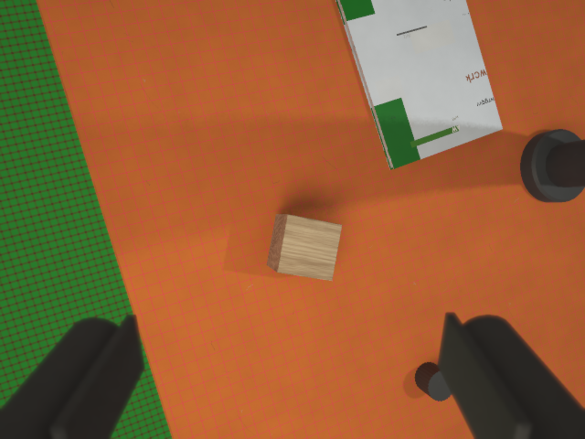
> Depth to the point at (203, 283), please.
39.5 centimeters
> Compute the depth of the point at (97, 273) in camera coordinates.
124.1 centimeters
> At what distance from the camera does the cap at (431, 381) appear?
43.1 centimeters
